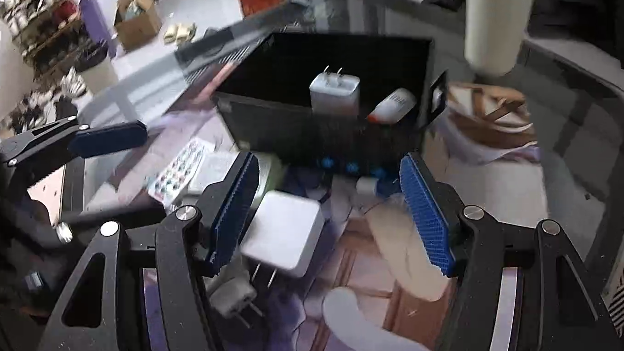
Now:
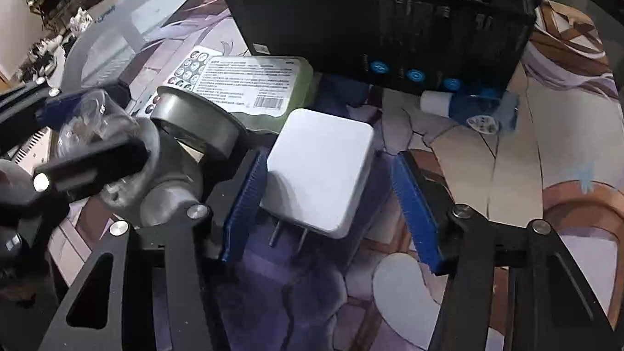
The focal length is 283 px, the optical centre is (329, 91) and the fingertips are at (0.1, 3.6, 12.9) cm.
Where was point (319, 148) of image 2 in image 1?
[283, 217]
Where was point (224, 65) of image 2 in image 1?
[217, 159]
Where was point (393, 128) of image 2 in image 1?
[337, 204]
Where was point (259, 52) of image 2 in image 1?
[243, 147]
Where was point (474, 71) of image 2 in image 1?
[391, 164]
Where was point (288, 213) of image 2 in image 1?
[263, 258]
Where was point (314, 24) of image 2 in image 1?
[280, 133]
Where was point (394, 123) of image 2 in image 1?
[338, 200]
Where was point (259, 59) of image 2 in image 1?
[243, 154]
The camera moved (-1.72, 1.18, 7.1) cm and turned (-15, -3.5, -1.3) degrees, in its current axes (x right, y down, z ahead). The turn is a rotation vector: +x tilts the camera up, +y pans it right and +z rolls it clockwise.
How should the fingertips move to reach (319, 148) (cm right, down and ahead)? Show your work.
Same point in image 1: (283, 217)
Lens distortion: too large to triangulate
Depth: about 12.9 cm
Right of the camera = (x - centre x) * depth / focal length = (319 - 329) * 12.9 / 283 = -0.5 cm
Down from the camera = (y - centre y) * depth / focal length = (148 - 91) * 12.9 / 283 = 2.6 cm
From the fingertips = (right, down, depth) - fingertips = (-0.5, 2.6, 12.9) - (0.1, 3.6, 12.9) = (-0.6, -1.0, 0.0) cm
If I closed now, would that point be between the fingertips? yes
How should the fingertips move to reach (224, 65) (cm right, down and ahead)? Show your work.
Same point in image 1: (217, 159)
Lens distortion: too large to triangulate
Depth: about 18.6 cm
Right of the camera: about -7.3 cm
Down from the camera: about -1.8 cm
From the fingertips = (right, down, depth) - fingertips = (-7.3, -1.8, 18.6) - (0.1, 3.6, 12.9) = (-7.4, -5.4, 5.7) cm
If I closed now, would that point be between the fingertips? no
